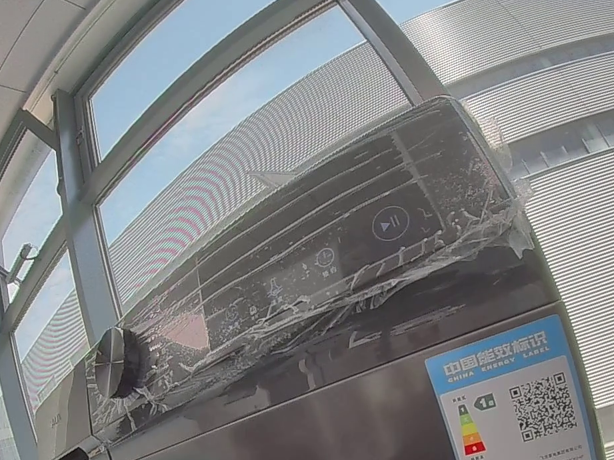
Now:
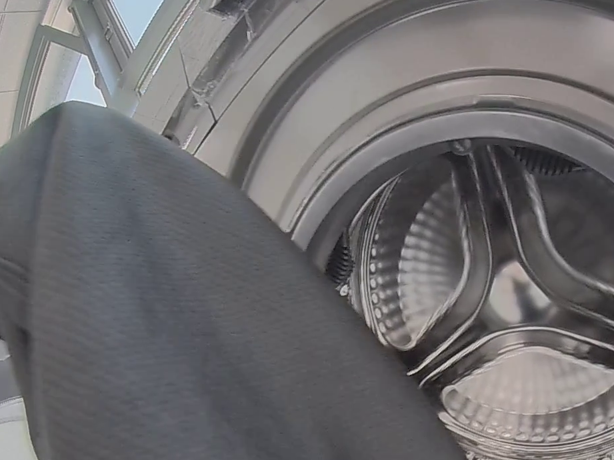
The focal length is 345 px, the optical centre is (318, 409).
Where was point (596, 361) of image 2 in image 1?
out of view
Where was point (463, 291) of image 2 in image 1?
out of view
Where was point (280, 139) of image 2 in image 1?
out of view
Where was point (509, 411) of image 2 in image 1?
out of view
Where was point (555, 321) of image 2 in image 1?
out of view
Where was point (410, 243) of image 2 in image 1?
out of view
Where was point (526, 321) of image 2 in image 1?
out of view
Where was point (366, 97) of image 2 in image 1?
out of view
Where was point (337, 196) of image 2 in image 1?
out of view
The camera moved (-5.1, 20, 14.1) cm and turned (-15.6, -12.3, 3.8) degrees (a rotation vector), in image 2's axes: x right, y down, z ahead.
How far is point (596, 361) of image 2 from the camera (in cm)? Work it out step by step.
In image 1: out of view, so can't triangulate
Depth ≈ 38.0 cm
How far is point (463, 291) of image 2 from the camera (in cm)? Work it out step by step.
In image 1: out of view, so can't triangulate
Depth ≈ 44.3 cm
